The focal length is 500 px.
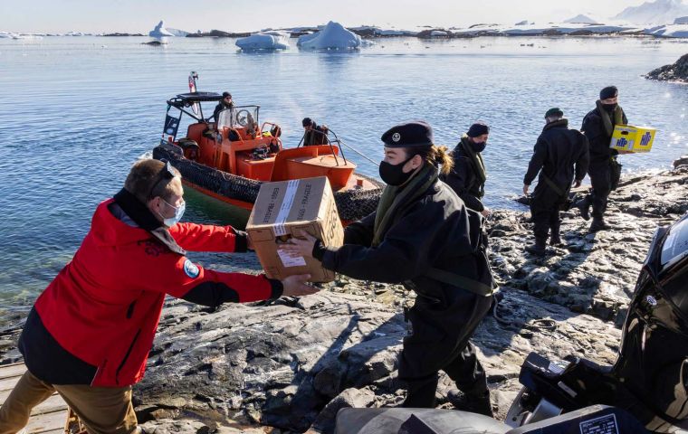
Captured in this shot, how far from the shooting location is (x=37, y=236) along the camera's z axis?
1200 cm

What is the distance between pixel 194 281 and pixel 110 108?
1270 inches

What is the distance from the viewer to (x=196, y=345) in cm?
430

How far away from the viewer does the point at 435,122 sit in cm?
2536

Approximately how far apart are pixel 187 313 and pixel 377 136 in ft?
59.5

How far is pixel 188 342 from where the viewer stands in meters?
4.45

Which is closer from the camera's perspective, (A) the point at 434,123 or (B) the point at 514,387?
(B) the point at 514,387

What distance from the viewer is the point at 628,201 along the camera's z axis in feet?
31.7

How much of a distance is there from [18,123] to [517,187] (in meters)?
25.3

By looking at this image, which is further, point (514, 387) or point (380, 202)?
point (514, 387)

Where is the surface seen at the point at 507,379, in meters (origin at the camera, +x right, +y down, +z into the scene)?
(1.21, 1.20, 3.68)

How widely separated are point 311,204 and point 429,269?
76 centimetres

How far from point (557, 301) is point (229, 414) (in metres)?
4.00

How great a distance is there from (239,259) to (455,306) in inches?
319

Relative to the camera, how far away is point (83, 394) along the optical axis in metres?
2.55

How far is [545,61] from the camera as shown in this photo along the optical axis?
203ft

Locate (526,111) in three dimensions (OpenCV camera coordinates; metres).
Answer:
(10.09, -5.83, 27.48)

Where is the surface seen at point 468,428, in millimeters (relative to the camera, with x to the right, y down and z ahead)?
(475, 807, 1898)

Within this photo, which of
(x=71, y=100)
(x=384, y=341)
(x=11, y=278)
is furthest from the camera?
(x=71, y=100)

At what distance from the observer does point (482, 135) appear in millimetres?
5270

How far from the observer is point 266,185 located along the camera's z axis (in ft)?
10.1

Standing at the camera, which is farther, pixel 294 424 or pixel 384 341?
pixel 384 341

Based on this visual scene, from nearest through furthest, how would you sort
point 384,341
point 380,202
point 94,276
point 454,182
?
1. point 94,276
2. point 380,202
3. point 384,341
4. point 454,182
